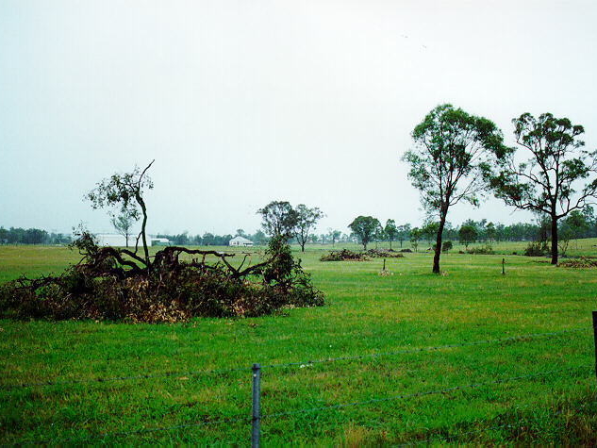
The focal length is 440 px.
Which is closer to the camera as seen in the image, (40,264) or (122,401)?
(122,401)

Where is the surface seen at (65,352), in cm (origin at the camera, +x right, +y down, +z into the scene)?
(-517, 285, 986)

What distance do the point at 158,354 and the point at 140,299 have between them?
183 inches

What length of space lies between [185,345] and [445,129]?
30.4m

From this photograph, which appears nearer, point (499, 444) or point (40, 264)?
point (499, 444)

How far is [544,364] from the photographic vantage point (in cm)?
862

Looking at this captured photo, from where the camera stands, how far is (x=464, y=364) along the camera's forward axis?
8697 mm

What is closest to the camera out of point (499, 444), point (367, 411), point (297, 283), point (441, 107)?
point (499, 444)

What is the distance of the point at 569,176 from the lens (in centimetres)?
4985

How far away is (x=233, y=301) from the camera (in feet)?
49.5

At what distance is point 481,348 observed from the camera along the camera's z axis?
1001 centimetres

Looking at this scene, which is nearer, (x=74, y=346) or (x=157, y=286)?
(x=74, y=346)

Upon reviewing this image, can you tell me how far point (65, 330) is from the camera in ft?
40.5

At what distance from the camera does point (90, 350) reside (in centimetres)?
1005

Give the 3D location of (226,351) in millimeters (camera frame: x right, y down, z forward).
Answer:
(-1592, 2834, 9808)

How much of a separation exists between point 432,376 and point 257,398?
5.10m

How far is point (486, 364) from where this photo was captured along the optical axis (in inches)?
341

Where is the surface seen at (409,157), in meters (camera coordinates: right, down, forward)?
(9.31, -5.51, 36.64)

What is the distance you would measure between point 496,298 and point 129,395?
54.3 feet

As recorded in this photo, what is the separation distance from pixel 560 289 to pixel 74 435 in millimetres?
23257

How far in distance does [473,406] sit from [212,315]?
32.7ft

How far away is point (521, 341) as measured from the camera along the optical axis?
1061 centimetres

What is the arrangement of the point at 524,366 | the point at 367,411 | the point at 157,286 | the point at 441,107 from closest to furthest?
1. the point at 367,411
2. the point at 524,366
3. the point at 157,286
4. the point at 441,107
